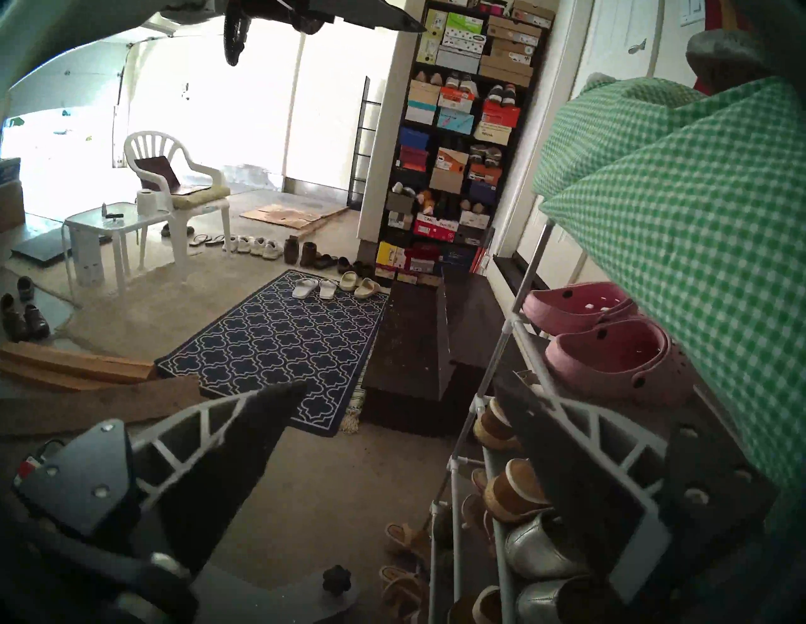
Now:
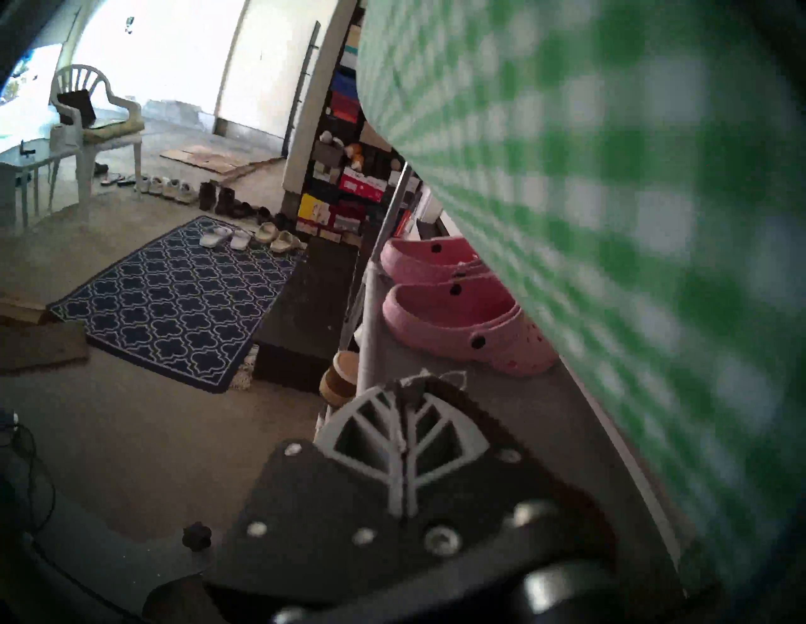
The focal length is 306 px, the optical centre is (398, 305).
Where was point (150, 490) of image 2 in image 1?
[277, 535]
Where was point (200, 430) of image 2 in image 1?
[318, 473]
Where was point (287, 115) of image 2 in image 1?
[349, 169]
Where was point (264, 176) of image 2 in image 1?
[336, 228]
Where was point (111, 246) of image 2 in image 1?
[211, 303]
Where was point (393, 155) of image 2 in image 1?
[463, 196]
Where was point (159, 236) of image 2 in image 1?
[255, 292]
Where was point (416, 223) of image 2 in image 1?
[492, 259]
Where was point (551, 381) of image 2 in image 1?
[691, 409]
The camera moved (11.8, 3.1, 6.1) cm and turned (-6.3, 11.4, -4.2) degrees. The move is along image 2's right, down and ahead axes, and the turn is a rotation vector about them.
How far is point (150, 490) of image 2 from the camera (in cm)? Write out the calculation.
In image 1: (277, 535)
Lens distortion: too large to triangulate
Estimated depth ≈ 61.3 cm
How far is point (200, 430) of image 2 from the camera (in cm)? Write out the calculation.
In image 1: (318, 473)
Lens distortion: too large to triangulate
Estimated depth ≈ 80.7 cm
